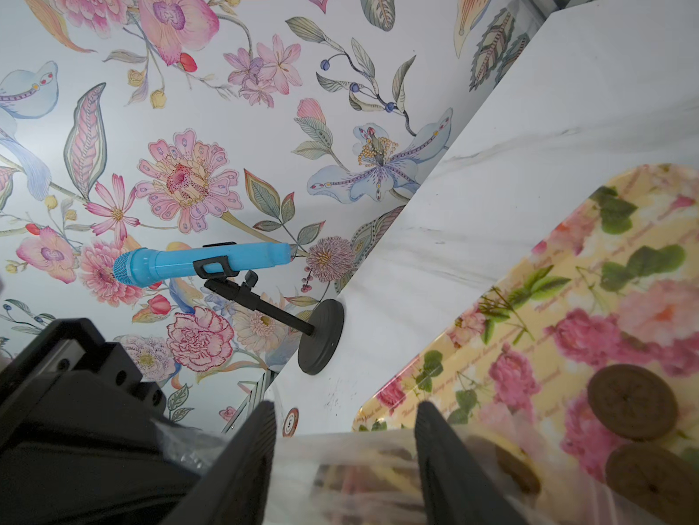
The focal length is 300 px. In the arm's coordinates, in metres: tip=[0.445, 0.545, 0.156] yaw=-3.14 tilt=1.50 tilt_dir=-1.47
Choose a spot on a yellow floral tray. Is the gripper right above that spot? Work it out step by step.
Yellow floral tray: at (647, 283)
Spot straight below the gripper: (555, 514)
Error right in the image ~ 0.091 m
Error up in the image ~ 0.068 m
Image right, in the arm's axes = (cos(yaw), sin(yaw)) = (cos(-3.14), sin(-3.14)) = (-1.000, -0.002)
Image up, in the arm's axes = (-sin(yaw), cos(yaw)) = (0.002, -1.000)
Move = error right * image right + error up * image up = 0.091 * (-1.000, -0.002) + 0.068 * (0.002, -1.000) = (-0.091, -0.068) m
Target = tip + move = (0.445, 0.545) + (-0.091, -0.068) = (0.354, 0.477) m
Distance to move = sqrt((-0.091)**2 + (-0.068)**2) = 0.114 m
Lined up (within 0.02 m)? 0.114 >= 0.02, so no
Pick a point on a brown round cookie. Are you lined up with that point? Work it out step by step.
Brown round cookie: at (629, 395)
Spot straight below the gripper: (555, 514)
Error right in the image ~ 0.053 m
Error up in the image ~ 0.028 m
Image right, in the arm's axes = (cos(yaw), sin(yaw)) = (cos(-3.14), sin(-3.14)) = (-1.000, -0.002)
Image up, in the arm's axes = (-sin(yaw), cos(yaw)) = (0.002, -1.000)
Move = error right * image right + error up * image up = 0.053 * (-1.000, -0.002) + 0.028 * (0.002, -1.000) = (-0.053, -0.028) m
Target = tip + move = (0.445, 0.545) + (-0.053, -0.028) = (0.392, 0.517) m
Distance to move = sqrt((-0.053)**2 + (-0.028)**2) = 0.060 m
Lined up (within 0.02 m)? 0.060 >= 0.02, so no
